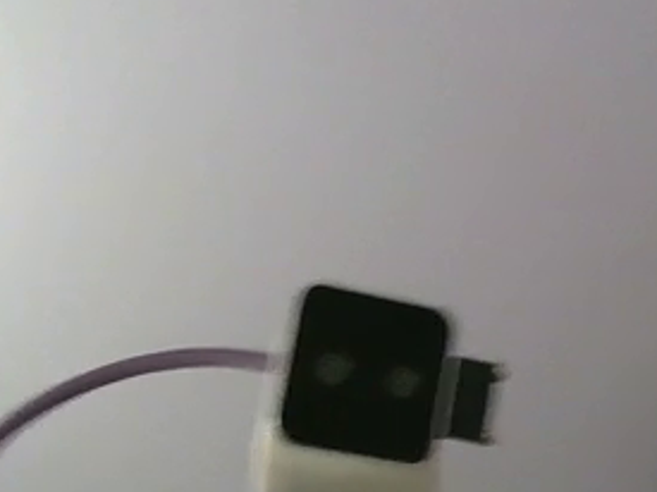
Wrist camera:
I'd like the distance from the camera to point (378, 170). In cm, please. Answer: 61.4
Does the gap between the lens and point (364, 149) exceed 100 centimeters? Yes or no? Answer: no
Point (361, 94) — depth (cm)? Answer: 61.1
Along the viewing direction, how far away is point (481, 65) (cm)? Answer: 60.5
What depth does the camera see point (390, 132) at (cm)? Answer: 61.1
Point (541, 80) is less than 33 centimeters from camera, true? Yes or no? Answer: no
